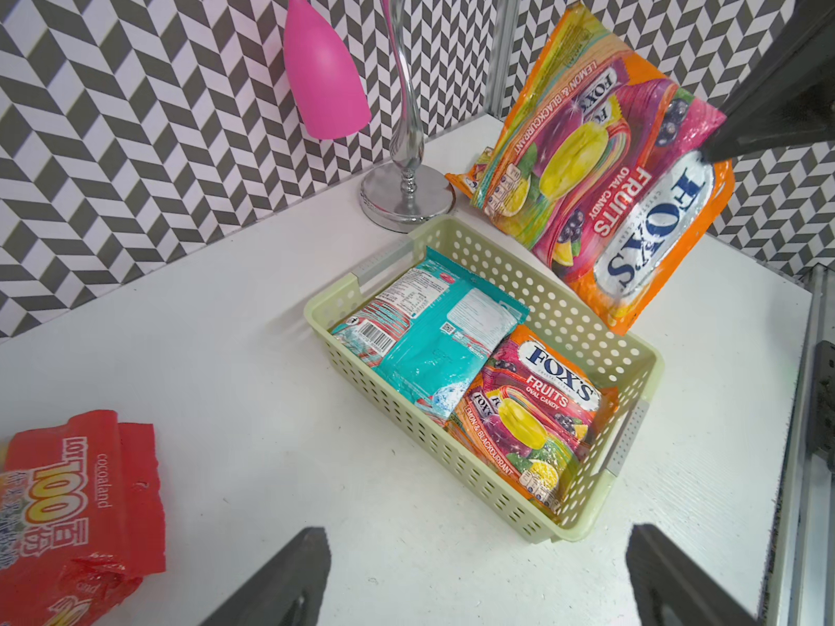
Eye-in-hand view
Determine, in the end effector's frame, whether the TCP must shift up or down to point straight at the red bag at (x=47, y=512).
It's down in the gripper's frame.
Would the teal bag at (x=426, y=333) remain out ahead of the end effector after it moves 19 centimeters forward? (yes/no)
yes
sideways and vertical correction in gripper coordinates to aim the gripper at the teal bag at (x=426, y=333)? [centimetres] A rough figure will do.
Shift 3 centimeters left and 7 centimeters down.
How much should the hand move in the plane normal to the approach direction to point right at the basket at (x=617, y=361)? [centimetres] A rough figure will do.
The gripper should go 18 centimeters right and 11 centimeters down.
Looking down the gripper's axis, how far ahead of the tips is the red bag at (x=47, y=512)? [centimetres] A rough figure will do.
About 10 centimeters along the axis.
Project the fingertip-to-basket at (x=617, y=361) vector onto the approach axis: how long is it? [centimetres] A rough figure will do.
27 centimeters or so.
